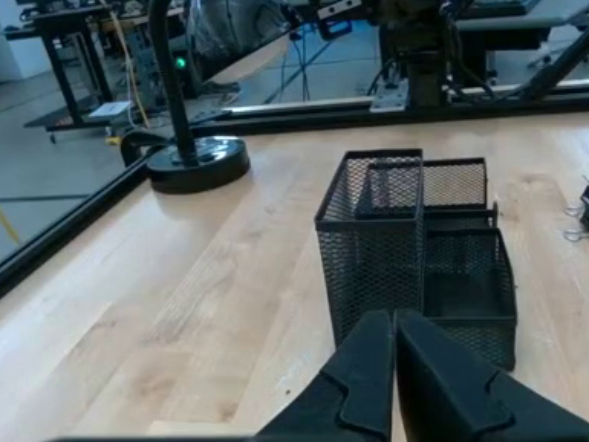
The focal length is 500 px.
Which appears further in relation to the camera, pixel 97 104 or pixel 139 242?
pixel 97 104

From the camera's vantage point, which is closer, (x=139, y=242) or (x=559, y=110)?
(x=139, y=242)

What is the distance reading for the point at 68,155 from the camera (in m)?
3.929

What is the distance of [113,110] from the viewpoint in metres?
4.051

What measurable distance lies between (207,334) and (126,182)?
0.333m

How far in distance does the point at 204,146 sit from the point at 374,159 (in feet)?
1.205

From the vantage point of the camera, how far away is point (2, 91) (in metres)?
5.906

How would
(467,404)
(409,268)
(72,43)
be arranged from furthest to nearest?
(72,43) > (409,268) > (467,404)

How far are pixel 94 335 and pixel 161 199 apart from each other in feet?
0.801

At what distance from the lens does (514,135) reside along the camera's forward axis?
59.5 cm

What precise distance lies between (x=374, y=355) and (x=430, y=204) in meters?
0.372

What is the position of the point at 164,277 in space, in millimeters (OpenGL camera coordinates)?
(-110, -49, -435)

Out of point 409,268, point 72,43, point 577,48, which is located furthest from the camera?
point 72,43

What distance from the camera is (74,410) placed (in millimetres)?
311

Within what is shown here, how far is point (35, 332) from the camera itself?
0.395 meters

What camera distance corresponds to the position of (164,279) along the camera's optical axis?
0.432 meters

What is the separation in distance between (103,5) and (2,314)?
398.2 cm

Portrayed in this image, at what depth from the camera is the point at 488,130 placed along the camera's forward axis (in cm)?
62.7

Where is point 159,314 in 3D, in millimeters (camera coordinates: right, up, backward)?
(-102, -72, -386)

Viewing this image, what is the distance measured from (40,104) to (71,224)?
5.328 meters

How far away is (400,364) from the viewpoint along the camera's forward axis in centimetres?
8.9

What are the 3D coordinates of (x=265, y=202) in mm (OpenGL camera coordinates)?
(-30, 19, -538)

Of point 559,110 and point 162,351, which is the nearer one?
point 162,351
